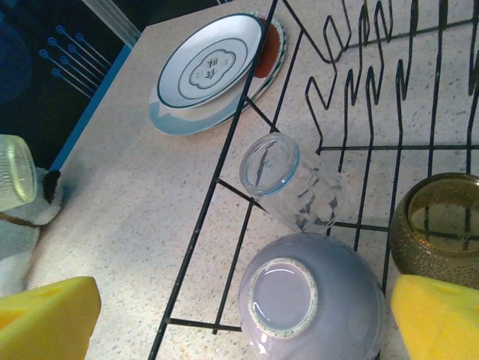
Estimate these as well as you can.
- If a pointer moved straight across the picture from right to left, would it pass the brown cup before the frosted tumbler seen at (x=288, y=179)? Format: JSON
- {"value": "yes"}
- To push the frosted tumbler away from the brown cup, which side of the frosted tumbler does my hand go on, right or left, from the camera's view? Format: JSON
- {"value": "right"}
